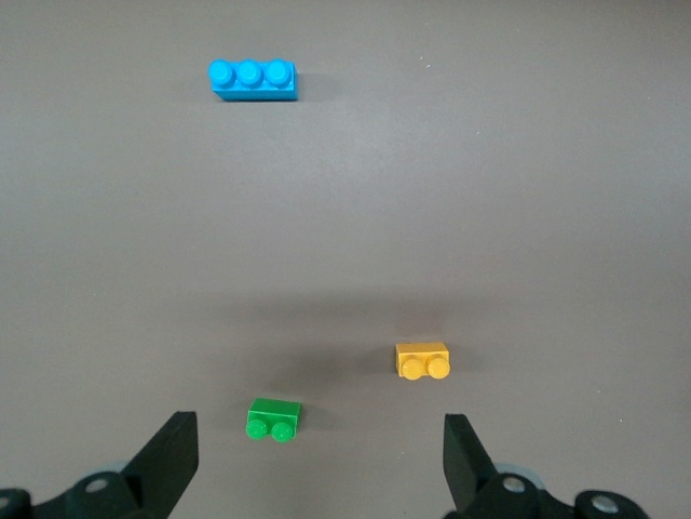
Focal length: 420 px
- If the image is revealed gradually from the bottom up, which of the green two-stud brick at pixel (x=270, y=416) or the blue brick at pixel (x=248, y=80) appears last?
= the blue brick
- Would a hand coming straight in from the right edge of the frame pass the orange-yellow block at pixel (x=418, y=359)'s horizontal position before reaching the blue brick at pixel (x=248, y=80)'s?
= yes
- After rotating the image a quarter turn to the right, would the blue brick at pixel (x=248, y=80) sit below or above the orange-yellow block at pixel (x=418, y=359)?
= above
